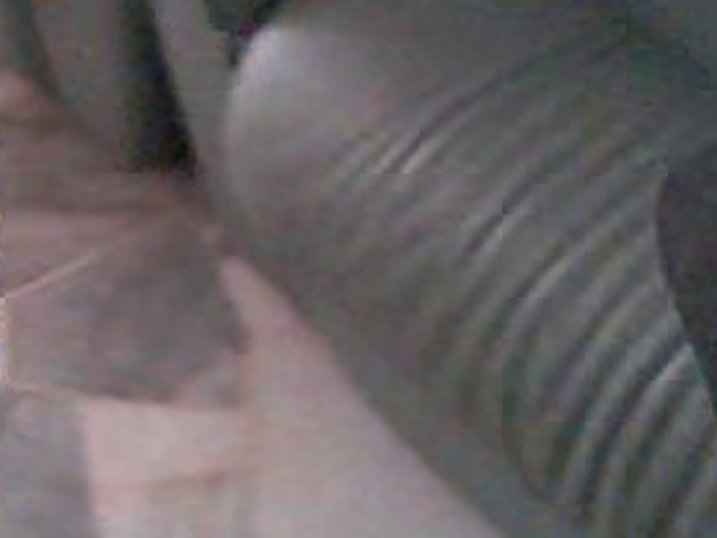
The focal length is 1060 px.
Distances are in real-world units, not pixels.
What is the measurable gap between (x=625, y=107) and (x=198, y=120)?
0.388 meters

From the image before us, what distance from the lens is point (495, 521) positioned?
2.666 feet

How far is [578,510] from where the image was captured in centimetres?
51.4

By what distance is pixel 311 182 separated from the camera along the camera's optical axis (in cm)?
58.7

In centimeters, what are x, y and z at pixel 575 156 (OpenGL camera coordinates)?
(10.7, 5.7, -53.0)

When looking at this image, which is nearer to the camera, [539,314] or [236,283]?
[539,314]

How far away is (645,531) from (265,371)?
0.549 metres

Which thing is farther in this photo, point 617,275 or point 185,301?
point 185,301

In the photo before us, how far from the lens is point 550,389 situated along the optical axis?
0.500 m

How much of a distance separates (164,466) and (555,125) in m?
0.540

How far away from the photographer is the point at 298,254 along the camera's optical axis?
0.604 m

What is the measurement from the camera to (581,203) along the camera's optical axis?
51.4cm

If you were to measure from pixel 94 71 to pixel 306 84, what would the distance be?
46.8 cm

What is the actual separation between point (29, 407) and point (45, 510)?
0.106 metres

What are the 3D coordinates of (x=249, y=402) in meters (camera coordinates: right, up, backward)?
(-0.100, -0.119, -0.976)

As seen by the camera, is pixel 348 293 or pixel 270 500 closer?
pixel 348 293

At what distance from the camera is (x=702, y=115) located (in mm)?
552

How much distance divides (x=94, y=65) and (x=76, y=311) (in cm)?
24.5

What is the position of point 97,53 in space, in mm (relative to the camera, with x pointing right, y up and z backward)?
(-246, 203, -962)

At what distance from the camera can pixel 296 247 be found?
0.604 metres

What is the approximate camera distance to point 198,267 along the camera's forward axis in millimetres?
1072
